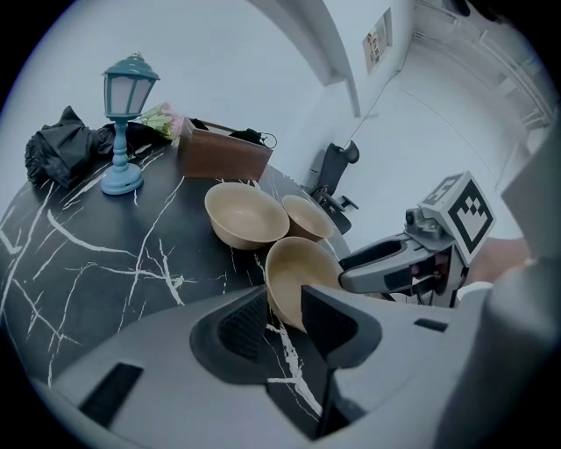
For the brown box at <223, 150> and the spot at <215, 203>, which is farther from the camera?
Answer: the brown box at <223, 150>
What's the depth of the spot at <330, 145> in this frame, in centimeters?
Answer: 102.1 centimeters
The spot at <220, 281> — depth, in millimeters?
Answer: 130 millimeters
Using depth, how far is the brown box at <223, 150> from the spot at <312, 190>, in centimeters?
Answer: 107.1 centimeters
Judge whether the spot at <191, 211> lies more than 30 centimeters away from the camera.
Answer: nope
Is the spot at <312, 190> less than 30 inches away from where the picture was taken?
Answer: nope
